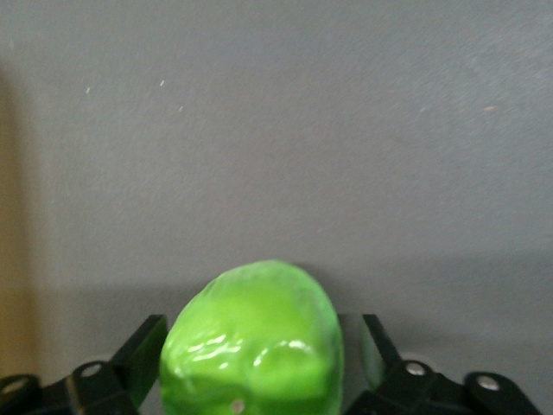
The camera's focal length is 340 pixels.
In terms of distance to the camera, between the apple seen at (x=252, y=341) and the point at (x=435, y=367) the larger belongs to the point at (x=435, y=367).
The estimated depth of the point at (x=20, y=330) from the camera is 186 mm.
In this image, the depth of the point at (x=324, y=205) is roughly 167 mm.
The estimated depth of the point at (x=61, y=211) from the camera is 182 mm.
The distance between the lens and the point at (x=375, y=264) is 165 mm.
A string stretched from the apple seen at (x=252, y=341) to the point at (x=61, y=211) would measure 139 mm.
